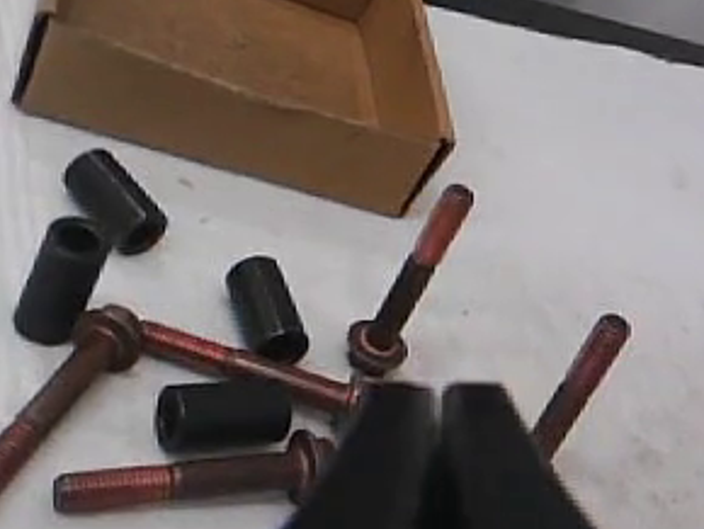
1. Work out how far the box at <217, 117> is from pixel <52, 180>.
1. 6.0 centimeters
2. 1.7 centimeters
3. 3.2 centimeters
1
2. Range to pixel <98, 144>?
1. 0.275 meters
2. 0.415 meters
2
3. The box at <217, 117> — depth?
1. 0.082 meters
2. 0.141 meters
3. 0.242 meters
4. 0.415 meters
4
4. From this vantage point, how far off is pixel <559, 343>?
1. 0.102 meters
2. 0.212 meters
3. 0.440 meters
3
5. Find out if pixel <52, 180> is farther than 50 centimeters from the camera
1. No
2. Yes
1
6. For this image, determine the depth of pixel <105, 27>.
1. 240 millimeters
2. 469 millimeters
2
